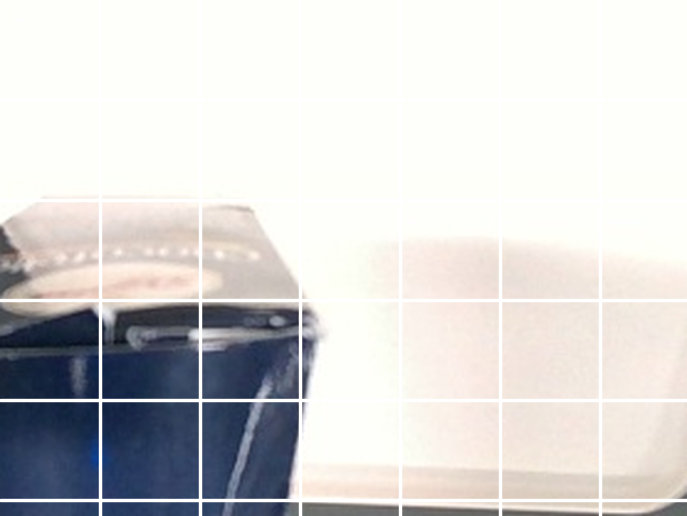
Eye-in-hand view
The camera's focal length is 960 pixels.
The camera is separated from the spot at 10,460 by seventy millimetres.
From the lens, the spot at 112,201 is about three hundred three millimetres away.
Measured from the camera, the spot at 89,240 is one hundred millimetres away.
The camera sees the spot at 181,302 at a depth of eighty millimetres.
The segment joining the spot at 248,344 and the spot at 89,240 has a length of thirty-four millimetres.
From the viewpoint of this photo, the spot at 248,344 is seventy-four millimetres away.
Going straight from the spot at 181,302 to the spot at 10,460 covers nineteen millimetres.
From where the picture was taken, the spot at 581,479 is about four hundred forty-six millimetres away.
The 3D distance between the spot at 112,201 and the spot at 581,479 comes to two hundred sixty-one millimetres.
